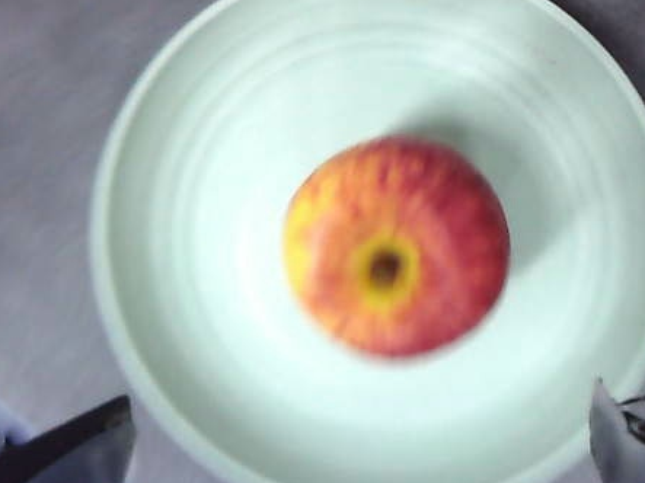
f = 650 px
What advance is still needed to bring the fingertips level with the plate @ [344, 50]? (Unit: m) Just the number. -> 0.13
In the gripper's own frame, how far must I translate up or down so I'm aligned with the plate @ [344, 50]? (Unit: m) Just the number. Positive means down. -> -0.07
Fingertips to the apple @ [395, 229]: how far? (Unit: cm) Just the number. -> 6
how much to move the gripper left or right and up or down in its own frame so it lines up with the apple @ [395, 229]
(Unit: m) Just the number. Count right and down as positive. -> 0.01, -0.02
